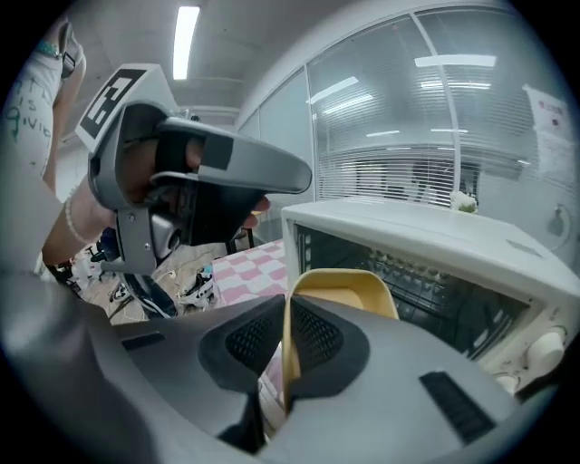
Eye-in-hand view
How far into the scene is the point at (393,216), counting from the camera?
0.15 meters
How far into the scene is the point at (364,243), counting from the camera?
0.13 meters
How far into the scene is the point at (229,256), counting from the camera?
0.62 meters
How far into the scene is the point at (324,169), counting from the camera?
1.12 meters
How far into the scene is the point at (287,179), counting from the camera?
0.08 meters
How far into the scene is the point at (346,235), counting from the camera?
0.15 meters
